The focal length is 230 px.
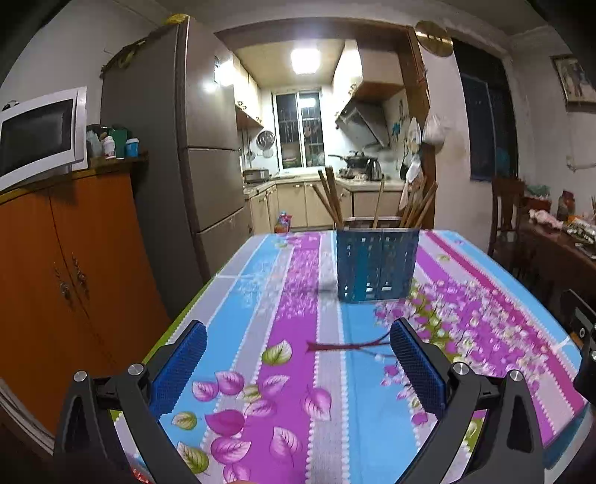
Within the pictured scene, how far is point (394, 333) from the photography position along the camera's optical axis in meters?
0.10

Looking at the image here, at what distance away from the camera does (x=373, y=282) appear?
1.286ft

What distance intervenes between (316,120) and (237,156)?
2642 millimetres

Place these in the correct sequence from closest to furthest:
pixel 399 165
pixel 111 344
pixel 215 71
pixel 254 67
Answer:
pixel 111 344 → pixel 215 71 → pixel 399 165 → pixel 254 67

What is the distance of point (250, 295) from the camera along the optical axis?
0.47 metres

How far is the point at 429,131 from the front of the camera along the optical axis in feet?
3.91

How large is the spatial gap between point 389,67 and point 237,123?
2057 mm

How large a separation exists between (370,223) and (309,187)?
2.83 meters

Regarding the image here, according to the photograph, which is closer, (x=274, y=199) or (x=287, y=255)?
(x=287, y=255)

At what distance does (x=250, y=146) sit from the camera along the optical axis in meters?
3.29

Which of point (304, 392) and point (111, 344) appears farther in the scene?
point (111, 344)

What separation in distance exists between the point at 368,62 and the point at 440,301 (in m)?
1.89

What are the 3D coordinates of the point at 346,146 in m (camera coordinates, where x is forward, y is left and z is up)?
(3.236, -0.763, 1.660)

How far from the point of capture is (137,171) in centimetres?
80.7

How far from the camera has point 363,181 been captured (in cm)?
201.2

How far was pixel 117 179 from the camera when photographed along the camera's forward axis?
64.4 cm

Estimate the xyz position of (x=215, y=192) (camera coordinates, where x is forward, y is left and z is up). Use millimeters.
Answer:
(991, 381, 285)

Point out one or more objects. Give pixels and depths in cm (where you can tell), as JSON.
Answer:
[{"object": "fridge", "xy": [209, 149], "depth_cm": 90.8}, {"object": "orange cabinet", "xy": [63, 268]}, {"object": "microwave", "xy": [37, 134]}, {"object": "blue perforated utensil basket", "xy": [376, 264], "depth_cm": 37.7}, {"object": "floral striped cloth", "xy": [291, 372], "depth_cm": 27.9}]
